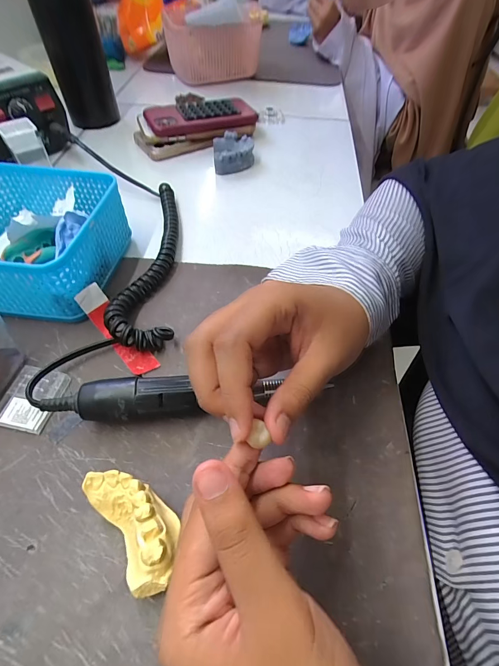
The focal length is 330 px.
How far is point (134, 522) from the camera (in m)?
0.175
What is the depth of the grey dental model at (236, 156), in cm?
43.8
